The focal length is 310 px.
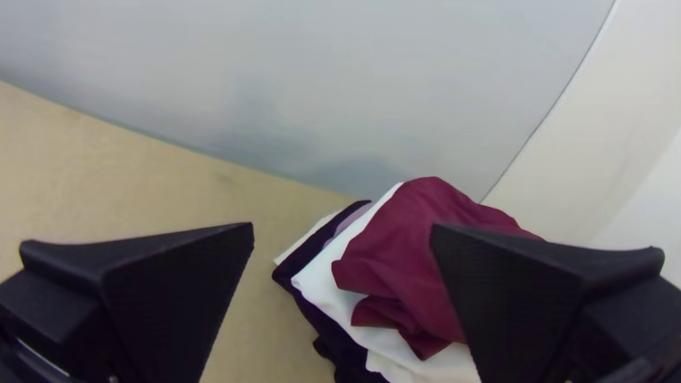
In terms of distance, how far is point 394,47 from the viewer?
447mm

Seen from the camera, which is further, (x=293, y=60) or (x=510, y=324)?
(x=293, y=60)

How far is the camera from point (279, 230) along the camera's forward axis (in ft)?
1.419

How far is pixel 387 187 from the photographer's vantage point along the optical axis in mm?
656

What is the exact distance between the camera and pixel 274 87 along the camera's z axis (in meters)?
0.468

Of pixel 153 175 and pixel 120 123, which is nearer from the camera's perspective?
pixel 153 175

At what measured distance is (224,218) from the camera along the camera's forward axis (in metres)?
0.404

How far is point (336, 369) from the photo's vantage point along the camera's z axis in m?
0.310

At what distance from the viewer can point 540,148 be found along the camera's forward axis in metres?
0.613

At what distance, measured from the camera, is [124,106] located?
438 millimetres

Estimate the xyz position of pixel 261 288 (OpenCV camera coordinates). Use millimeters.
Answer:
(-95, 119, 355)

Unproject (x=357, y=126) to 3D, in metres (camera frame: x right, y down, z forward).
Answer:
(0.030, -0.116, 0.541)

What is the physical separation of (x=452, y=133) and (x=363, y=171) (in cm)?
19.4

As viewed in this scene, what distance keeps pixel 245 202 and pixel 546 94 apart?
635 millimetres

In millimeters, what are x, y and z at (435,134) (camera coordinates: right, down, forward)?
(186, -109, 578)

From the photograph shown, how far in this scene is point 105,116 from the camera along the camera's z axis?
1.444ft

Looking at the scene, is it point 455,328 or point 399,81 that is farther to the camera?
point 399,81

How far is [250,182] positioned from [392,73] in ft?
0.950

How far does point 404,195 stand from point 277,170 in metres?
0.328

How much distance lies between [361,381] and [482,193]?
22.85 inches

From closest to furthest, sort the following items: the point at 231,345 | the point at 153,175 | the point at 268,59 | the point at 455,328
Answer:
the point at 455,328 → the point at 231,345 → the point at 153,175 → the point at 268,59

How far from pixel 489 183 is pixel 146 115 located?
0.764m

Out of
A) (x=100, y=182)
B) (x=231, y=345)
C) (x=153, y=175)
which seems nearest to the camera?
(x=231, y=345)
